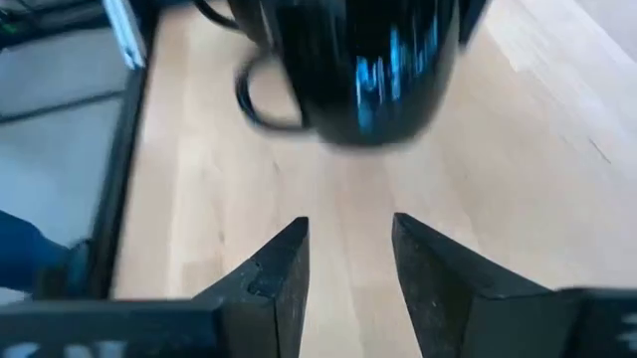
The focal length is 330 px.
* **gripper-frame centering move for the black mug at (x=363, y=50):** right by 0.9 centimetres and up by 5.9 centimetres
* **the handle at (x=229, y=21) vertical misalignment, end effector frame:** up by 9.1 centimetres
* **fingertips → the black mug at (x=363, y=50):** 8.2 centimetres
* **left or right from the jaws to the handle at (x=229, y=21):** left
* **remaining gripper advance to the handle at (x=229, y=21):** 27.6 centimetres
